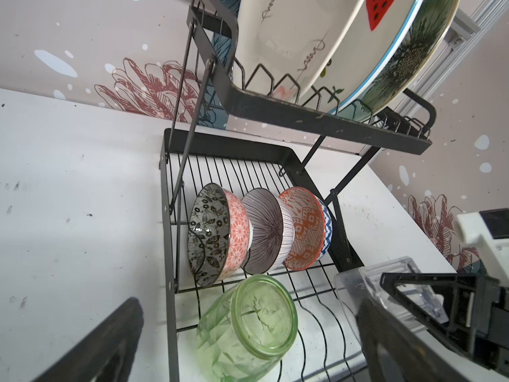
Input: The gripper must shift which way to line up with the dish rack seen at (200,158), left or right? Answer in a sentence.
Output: To bring the tool in line with the dish rack seen at (200,158), nudge it left.
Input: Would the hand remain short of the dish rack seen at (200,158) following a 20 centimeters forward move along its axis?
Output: Yep.
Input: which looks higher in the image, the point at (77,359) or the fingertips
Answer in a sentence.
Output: In the image, the fingertips appear higher than the point at (77,359).
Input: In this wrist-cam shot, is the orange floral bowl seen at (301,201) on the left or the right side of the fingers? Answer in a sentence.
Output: To bring the tool in line with the orange floral bowl seen at (301,201), nudge it right.
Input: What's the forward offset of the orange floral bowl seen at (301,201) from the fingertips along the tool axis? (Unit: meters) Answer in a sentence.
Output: Moving straight along its axis, the tool tip reaches the level of the orange floral bowl seen at (301,201) after 0.230 meters.
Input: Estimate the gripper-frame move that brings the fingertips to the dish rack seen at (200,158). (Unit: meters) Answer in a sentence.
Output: Measured from the fingertips in the tool frame, the dish rack seen at (200,158) lies 0.091 meters to the left, 0.078 meters down and 0.357 meters forward.
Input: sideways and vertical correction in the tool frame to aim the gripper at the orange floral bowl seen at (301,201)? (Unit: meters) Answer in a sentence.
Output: The in-plane displacement from the gripper axis to the orange floral bowl seen at (301,201) amounts to 0.085 meters to the right and 0.094 meters down.
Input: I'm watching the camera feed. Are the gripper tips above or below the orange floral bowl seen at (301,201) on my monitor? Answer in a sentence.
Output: In the image, the gripper tips are below the orange floral bowl seen at (301,201).
